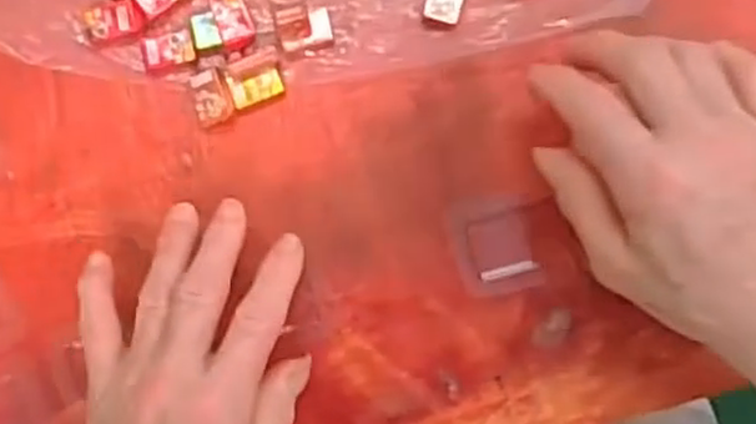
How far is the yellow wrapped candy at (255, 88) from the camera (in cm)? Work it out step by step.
Endpoints: (230, 95), (282, 77)
Real span: about 2.6 cm
Span in pixels = sqrt((282 - 230)^2 + (95 - 77)^2) = 55 px
Focal length: about 850 px
Distance = focal length * real span / span in pixels = 850 * 2.6 / 55 = 40.2 cm
